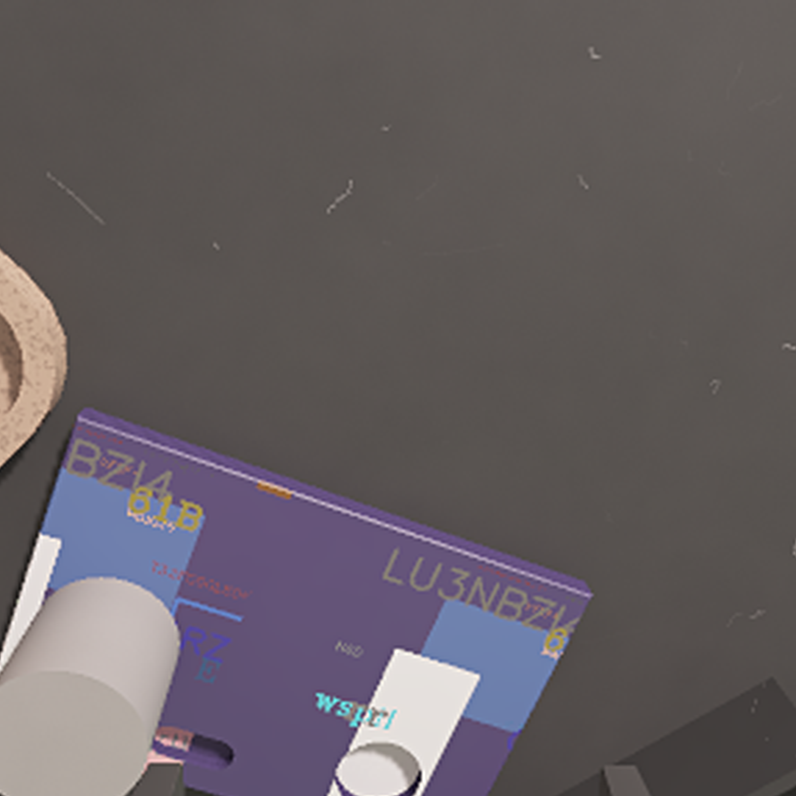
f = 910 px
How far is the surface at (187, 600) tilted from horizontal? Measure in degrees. 0
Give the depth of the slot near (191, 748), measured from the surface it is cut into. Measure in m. 0.005
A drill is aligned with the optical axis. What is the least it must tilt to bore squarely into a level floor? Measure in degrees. 18
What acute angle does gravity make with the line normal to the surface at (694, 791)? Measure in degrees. 90
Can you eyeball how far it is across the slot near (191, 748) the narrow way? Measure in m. 0.011
